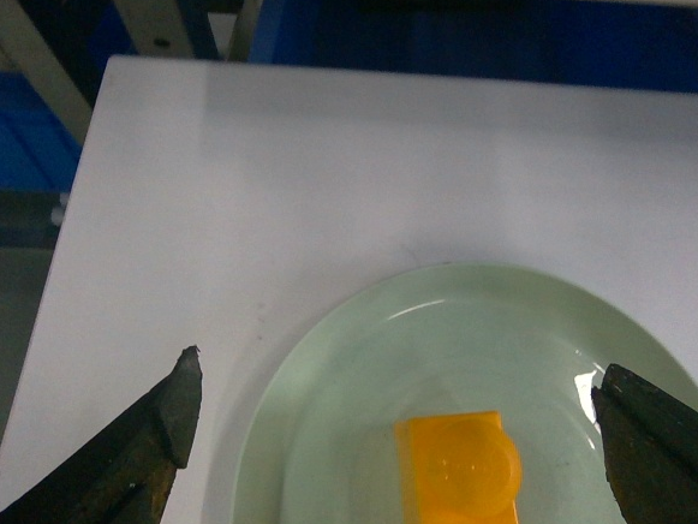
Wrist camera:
<question>how much further back is the point at (195,210) compared to the point at (380,472)
Roughly is fine.</question>
<answer>45 millimetres</answer>
<question>Please tell me whether the point at (520,507) or the point at (506,281) is farther from the camera.</question>
<answer>the point at (506,281)</answer>
<question>Okay, the point at (493,405) versus the point at (642,272): which one's closer to the camera?</question>
<answer>the point at (493,405)</answer>
<question>Depth of the point at (441,326) from the viewer? Roughly is fine.</question>
<answer>202 millimetres</answer>
<question>How far is the point at (520,507) away from the point at (380,472)? Roughly is fine.</question>
<answer>54 millimetres</answer>
<question>How far is the point at (441,326) from the point at (506,281)? Roughly is fine.</question>
<answer>33 millimetres</answer>
